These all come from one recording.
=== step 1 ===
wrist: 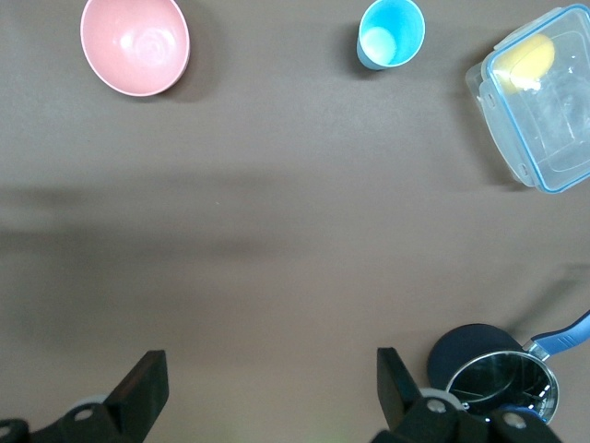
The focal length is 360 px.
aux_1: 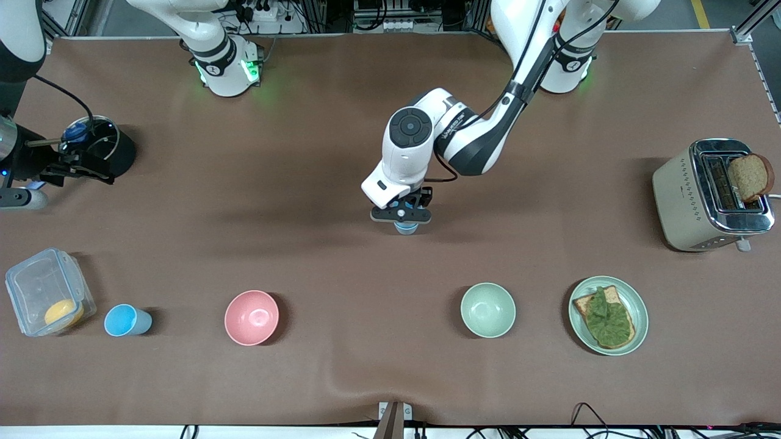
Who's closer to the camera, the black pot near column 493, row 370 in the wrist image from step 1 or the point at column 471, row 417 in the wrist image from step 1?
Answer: the point at column 471, row 417 in the wrist image from step 1
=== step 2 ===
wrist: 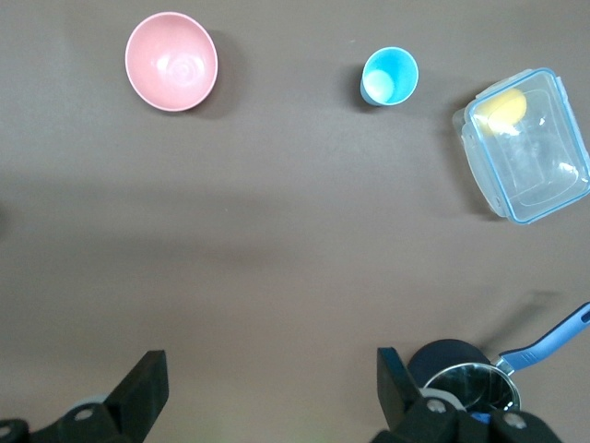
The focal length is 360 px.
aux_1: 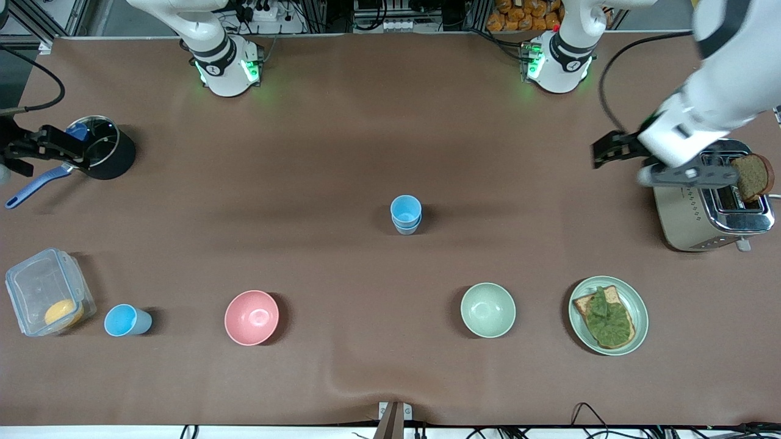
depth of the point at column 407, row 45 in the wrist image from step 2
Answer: 55.6 cm
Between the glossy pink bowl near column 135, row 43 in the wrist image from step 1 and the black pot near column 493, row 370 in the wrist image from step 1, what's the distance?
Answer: 72.7 cm
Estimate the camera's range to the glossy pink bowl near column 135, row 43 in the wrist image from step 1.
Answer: 47.7 cm
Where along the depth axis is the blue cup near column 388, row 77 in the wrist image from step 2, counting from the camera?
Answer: 56.0 cm
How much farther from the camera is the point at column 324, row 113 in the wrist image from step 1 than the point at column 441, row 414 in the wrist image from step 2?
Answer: 41.1 cm
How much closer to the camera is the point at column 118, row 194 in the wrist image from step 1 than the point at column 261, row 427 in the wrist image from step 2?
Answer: 14.0 cm
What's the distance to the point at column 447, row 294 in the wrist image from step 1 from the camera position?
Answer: 57.5 cm
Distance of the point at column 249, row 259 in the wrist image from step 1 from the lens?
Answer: 56.2 cm
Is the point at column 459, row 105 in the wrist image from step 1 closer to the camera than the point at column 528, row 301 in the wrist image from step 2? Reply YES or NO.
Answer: YES
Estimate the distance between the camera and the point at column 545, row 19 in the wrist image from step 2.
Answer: 54.7 cm
